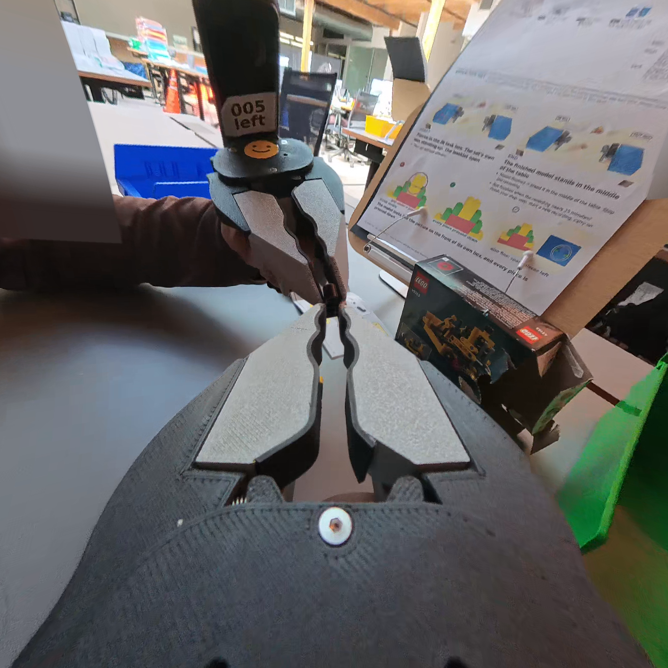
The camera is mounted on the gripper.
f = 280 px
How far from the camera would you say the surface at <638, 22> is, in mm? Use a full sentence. From where the picture was taken, the surface at <638, 22> is about 294 mm away.
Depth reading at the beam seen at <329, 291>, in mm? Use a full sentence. The estimated depth of the beam seen at <329, 291> from the camera is 153 mm.
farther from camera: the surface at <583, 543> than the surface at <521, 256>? No
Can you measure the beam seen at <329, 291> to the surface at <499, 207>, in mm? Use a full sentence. Measured point to point, the beam seen at <329, 291> and the surface at <499, 207> are 300 mm apart.
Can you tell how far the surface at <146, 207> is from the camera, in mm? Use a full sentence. From the lens, the surface at <146, 207> is about 297 mm away.
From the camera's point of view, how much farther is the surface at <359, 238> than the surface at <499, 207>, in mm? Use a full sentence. Behind the surface at <499, 207>, at a greater camera distance, sits the surface at <359, 238>, by 110 mm.
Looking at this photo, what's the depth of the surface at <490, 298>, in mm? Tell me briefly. The surface at <490, 298> sits 258 mm from the camera.
